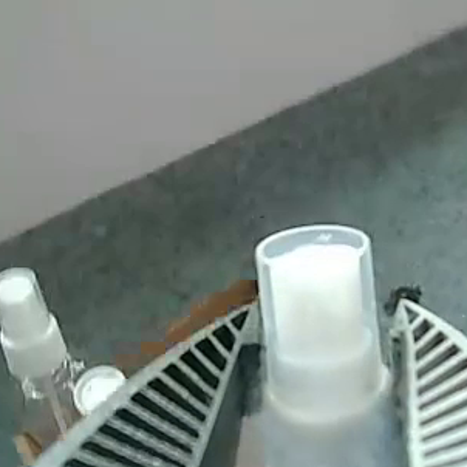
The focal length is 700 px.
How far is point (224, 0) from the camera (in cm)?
47.0
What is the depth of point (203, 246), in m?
0.46
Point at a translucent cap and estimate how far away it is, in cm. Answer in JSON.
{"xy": [33, 345], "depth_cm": 27.2}
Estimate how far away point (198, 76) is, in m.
0.50
